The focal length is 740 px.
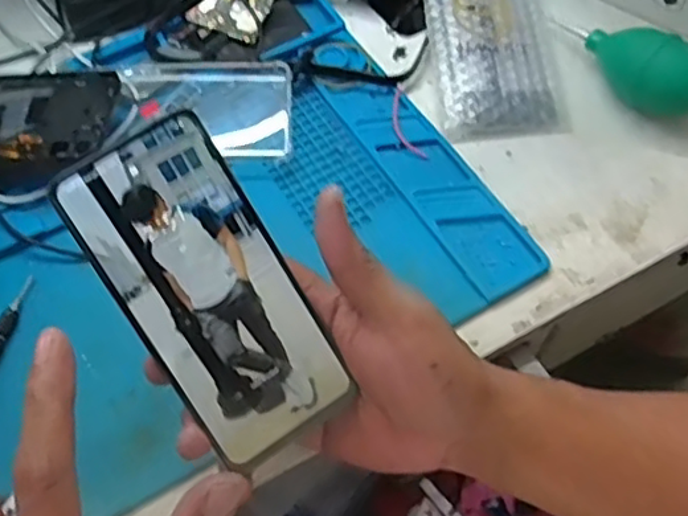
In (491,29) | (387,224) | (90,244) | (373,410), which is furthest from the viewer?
(491,29)

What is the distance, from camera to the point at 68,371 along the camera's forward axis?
280mm

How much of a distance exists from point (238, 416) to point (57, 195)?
13.0cm

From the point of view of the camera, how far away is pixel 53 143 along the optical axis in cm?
46.9

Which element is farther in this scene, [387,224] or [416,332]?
[387,224]

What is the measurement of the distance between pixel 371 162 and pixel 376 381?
0.650ft

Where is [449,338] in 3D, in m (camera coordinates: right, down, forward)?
(0.048, 0.037, 0.343)

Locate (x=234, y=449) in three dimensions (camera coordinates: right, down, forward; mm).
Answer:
(-51, 90, 342)

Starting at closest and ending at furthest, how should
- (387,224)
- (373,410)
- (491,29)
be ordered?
(373,410) < (387,224) < (491,29)

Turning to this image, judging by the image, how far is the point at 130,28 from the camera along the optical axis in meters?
0.564

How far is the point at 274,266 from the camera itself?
13.57 inches

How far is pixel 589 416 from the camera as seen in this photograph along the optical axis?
1.179 ft

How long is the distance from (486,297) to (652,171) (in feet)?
0.510

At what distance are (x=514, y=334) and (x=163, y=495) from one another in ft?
0.729

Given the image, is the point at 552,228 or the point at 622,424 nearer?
the point at 622,424

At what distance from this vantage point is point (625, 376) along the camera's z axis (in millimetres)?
1184

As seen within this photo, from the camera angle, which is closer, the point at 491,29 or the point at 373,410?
the point at 373,410

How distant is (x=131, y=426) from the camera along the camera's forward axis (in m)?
0.418

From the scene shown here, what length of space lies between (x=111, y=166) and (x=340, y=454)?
184 mm

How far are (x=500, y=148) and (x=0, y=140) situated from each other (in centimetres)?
33.8

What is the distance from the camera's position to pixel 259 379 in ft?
1.131

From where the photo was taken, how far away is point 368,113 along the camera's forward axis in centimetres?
52.3

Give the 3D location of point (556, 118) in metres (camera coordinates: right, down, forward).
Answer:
(0.150, -0.099, 0.529)
